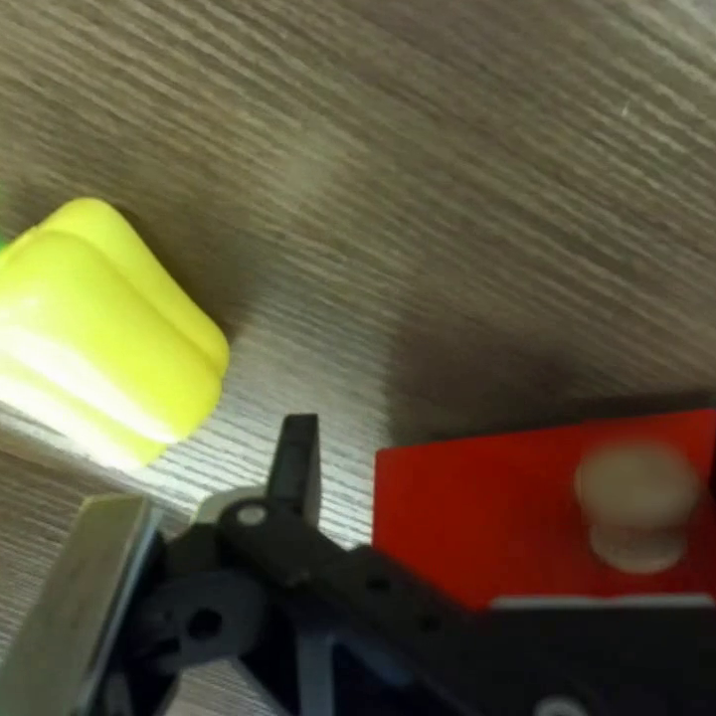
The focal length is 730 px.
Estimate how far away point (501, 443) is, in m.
0.203
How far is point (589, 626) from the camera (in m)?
0.092
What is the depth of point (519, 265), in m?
0.190
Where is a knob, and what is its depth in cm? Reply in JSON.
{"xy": [640, 502], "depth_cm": 15.4}
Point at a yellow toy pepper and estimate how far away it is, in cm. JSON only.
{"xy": [89, 328], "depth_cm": 15.8}
